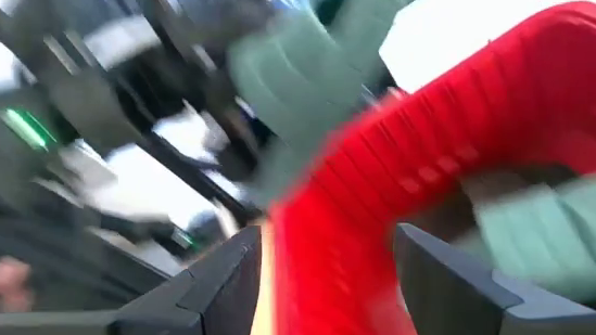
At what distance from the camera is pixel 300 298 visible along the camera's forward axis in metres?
0.391

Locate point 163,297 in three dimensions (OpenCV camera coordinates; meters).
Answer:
(-0.024, 0.023, 0.062)

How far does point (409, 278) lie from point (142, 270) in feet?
9.047

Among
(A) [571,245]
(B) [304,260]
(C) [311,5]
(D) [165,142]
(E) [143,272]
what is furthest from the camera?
(E) [143,272]

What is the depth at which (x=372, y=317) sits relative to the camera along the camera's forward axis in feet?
1.691

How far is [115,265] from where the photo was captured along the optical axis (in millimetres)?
2392

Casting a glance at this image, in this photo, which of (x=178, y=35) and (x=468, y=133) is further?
(x=468, y=133)

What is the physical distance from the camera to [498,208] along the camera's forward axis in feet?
1.204

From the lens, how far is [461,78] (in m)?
0.463

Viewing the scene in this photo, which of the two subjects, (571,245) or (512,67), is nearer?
(571,245)

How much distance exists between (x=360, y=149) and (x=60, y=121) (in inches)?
15.34

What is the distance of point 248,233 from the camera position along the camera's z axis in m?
0.096

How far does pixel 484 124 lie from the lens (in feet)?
1.668

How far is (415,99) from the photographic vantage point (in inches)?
18.80

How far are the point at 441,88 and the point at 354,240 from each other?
0.290 metres

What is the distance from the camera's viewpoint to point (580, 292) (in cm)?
31.7

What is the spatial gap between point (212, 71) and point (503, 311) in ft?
0.664

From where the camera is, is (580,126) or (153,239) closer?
(580,126)

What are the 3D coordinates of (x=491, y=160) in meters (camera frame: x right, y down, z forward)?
(0.302, -0.010, 0.549)

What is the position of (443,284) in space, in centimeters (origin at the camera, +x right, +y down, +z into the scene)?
(3.2, 2.6, 7.6)

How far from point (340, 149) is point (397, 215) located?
175 mm

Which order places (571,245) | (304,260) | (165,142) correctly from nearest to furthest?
(571,245)
(304,260)
(165,142)

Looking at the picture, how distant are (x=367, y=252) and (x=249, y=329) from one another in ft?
1.751
